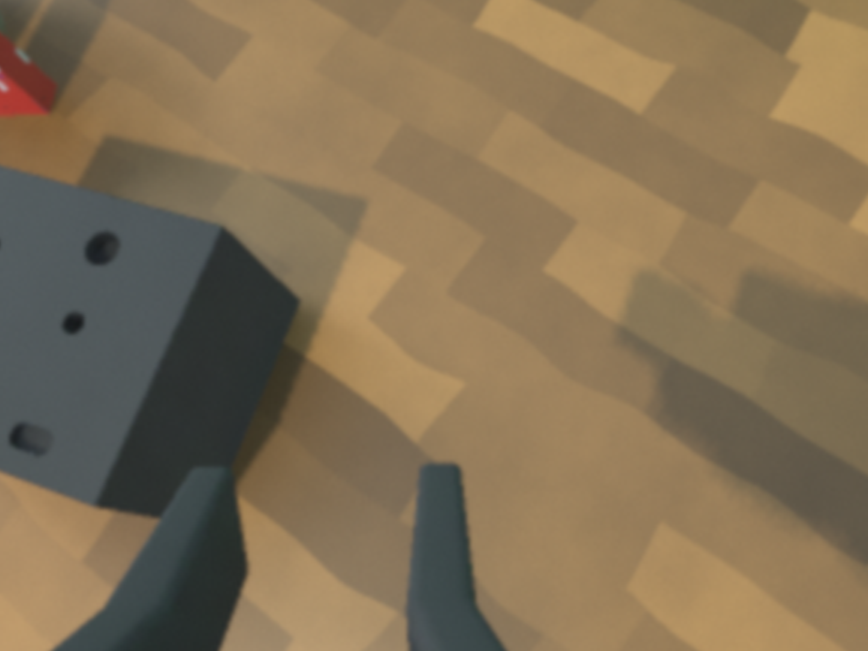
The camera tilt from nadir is 22 deg.
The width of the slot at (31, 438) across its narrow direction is 0.7 centimetres.
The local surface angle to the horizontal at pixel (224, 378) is 90 deg.
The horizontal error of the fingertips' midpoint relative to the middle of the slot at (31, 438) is 11.1 centimetres.
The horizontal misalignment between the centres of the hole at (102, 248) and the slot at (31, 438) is 5.4 centimetres.
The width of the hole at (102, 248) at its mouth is 1.0 centimetres.
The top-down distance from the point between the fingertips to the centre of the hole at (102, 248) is 12.6 centimetres.
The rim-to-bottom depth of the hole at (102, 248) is 0.6 centimetres.
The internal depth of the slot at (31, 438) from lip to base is 0.4 centimetres.
